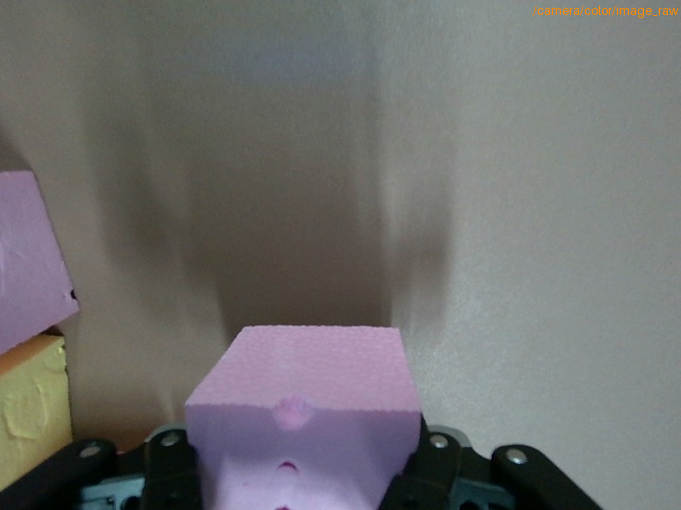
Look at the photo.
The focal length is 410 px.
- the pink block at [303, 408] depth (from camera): 10 centimeters.
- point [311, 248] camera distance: 17 centimeters.
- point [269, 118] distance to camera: 16 centimeters.
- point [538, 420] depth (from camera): 19 centimeters.
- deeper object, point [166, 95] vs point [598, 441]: Point [598, 441].
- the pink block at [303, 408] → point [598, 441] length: 16 centimeters.
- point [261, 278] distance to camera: 18 centimeters.
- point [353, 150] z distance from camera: 16 centimeters.
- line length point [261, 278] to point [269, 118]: 7 centimeters.
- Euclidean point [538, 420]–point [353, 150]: 15 centimeters.
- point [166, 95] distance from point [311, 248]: 8 centimeters.
